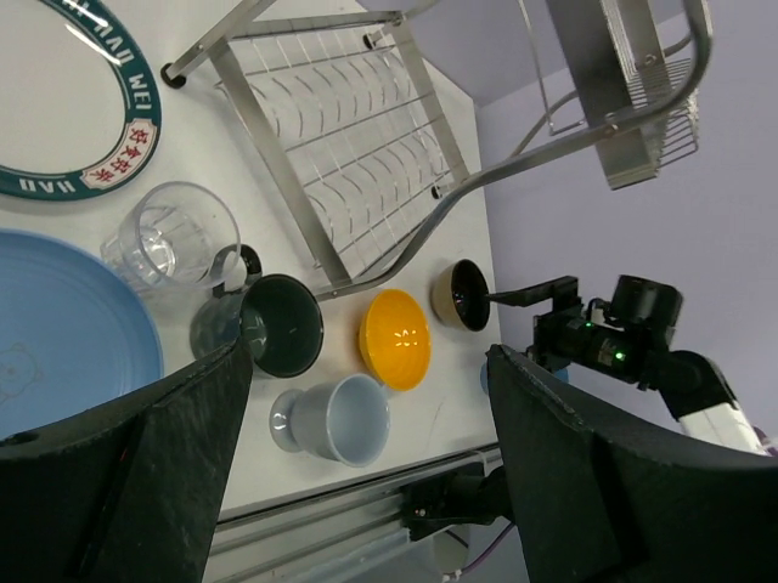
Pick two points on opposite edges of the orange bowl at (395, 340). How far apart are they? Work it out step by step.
Actual span ~ 12.5 cm
Edges: (395, 289), (395, 389)
Span in pixels = 389 - 289 = 100 px
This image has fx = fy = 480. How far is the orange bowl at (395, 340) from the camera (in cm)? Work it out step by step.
Distance = focal length * actual span / span in pixels = 480 * 12.5 / 100 = 60.0 cm
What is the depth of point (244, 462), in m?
0.453
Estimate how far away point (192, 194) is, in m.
0.376
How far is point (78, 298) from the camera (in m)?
0.359
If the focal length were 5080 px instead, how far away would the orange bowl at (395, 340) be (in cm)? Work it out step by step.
Distance = focal length * actual span / span in pixels = 5080 * 12.5 / 100 = 635.0 cm
